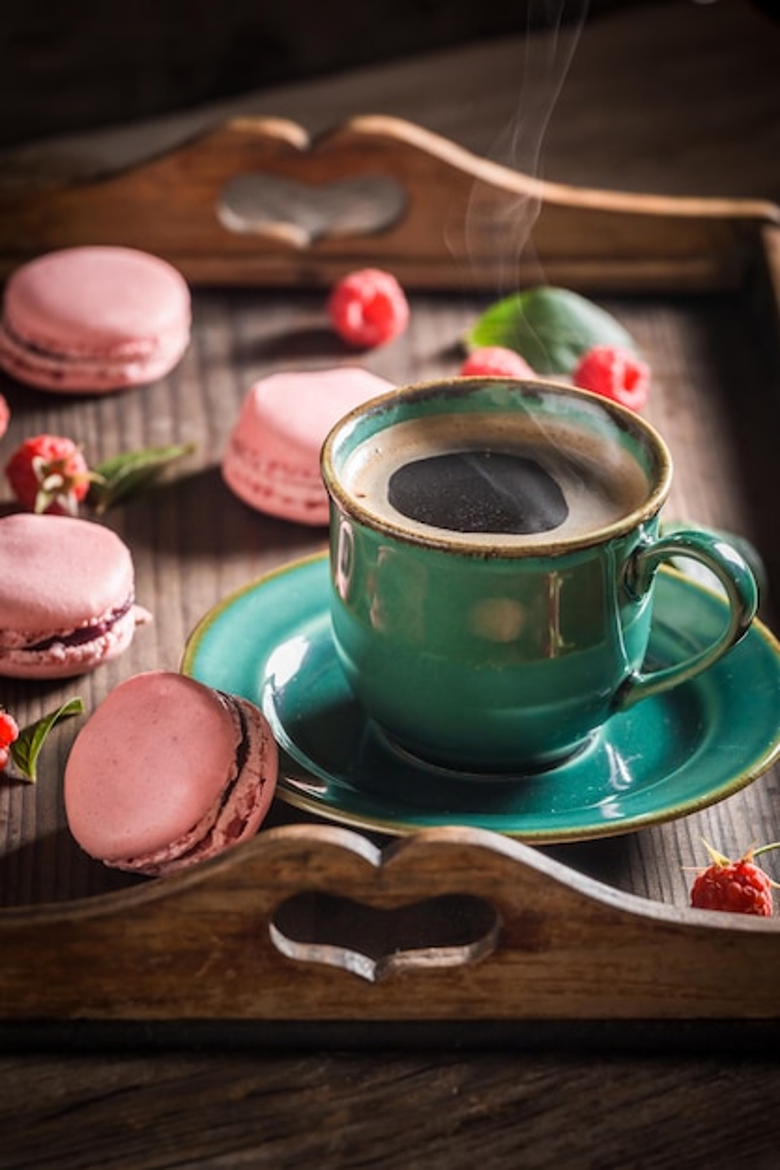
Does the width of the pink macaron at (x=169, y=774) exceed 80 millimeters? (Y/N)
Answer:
N
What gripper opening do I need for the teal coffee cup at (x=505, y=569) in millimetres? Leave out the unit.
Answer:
80
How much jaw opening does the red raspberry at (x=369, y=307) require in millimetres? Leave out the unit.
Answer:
24
